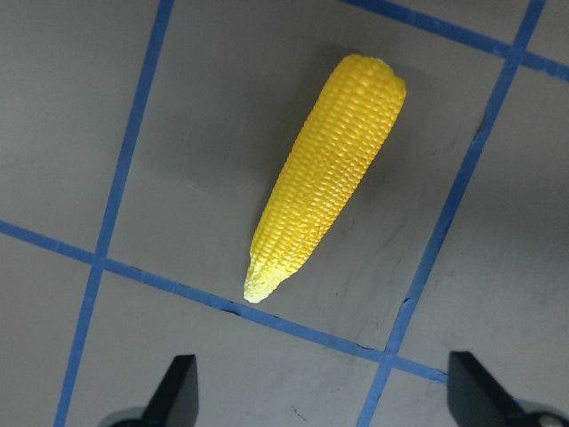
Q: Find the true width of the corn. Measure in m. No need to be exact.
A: 0.05 meters.
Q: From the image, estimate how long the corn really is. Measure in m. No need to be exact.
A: 0.18 meters.
